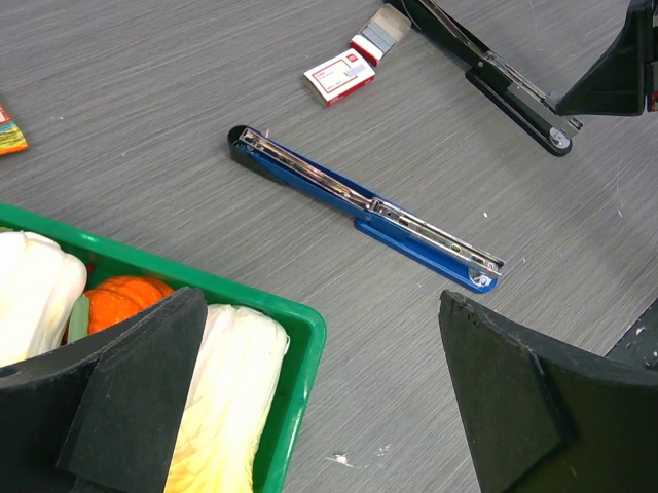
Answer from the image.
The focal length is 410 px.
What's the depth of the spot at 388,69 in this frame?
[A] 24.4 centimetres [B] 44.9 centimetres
[B]

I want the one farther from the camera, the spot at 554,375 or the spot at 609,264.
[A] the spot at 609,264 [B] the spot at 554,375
[A]

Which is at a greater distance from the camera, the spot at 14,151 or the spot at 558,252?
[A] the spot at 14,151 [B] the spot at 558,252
[B]

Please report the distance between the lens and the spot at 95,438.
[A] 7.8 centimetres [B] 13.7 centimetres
[A]

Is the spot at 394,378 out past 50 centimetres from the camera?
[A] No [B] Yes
[A]

